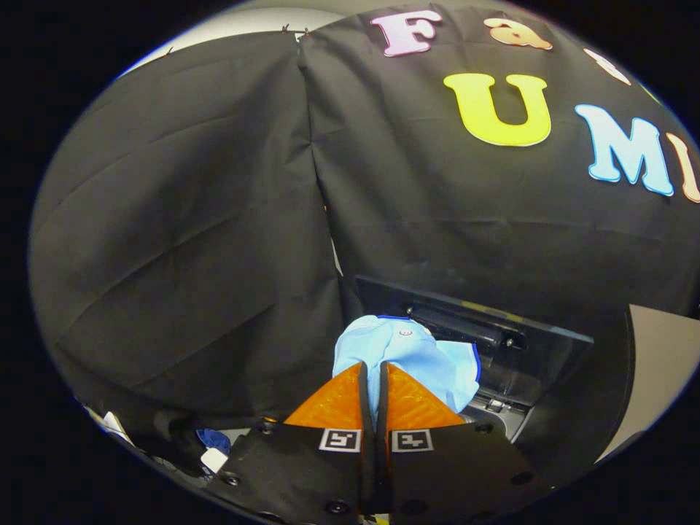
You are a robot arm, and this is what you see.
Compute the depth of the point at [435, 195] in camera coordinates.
71.5 centimetres

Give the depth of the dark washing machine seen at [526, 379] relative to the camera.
23.4 centimetres

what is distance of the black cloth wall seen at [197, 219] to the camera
57.6 centimetres

